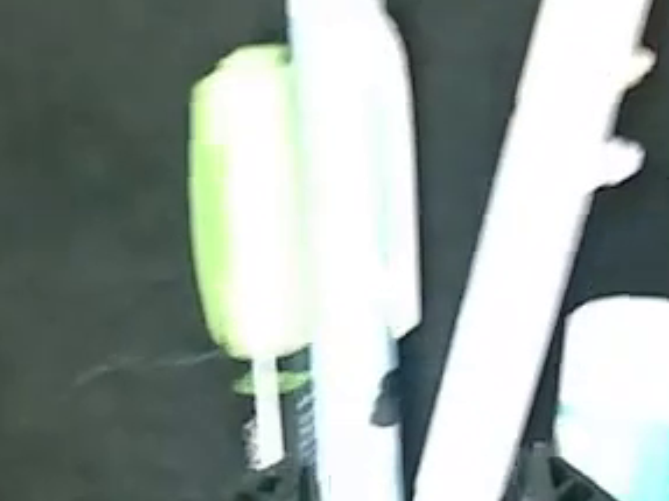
depth to the teal-and-white stick at (639, 415) = 146mm.
depth to the green marker at (241, 201) = 149mm.
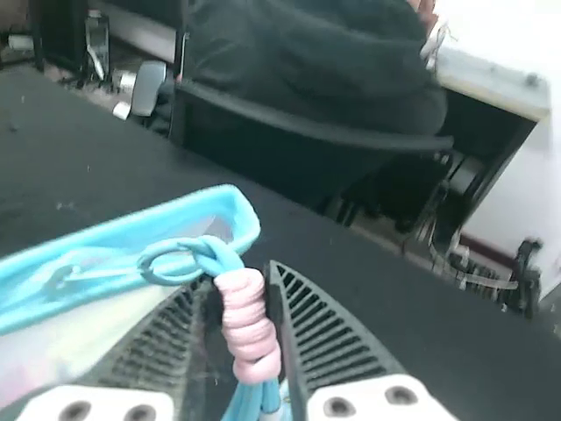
depth to the surface at (261, 345) = 121mm.
depth to the surface at (100, 389) = 75mm.
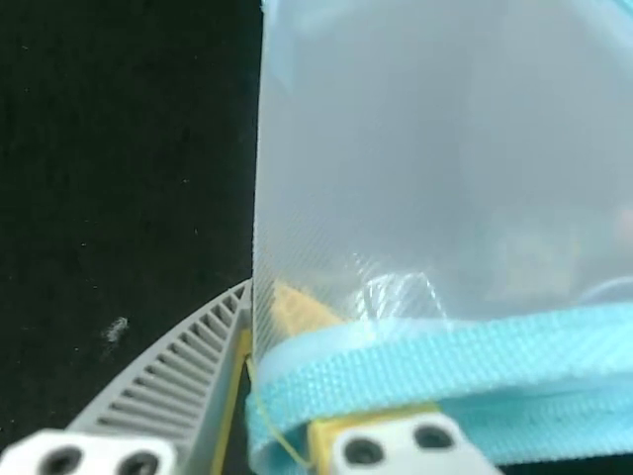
depth to the surface at (60, 136) = 219mm.
depth to the surface at (134, 93) = 224mm.
